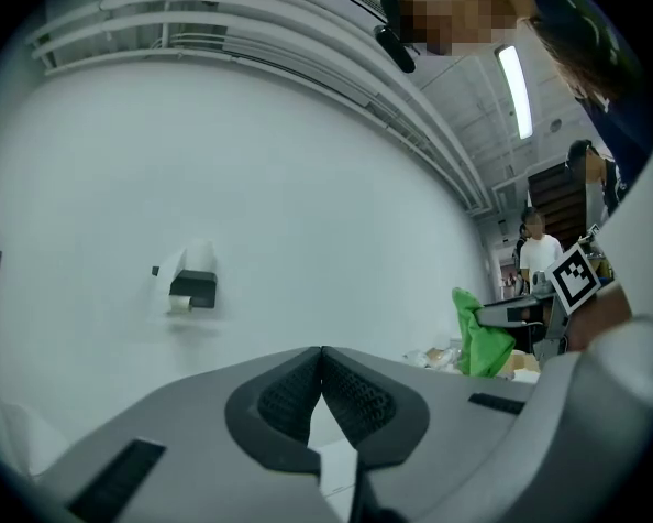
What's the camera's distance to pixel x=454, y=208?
2.04 meters.

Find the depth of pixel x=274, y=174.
0.70 meters.

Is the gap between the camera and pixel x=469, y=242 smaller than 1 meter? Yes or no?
No.

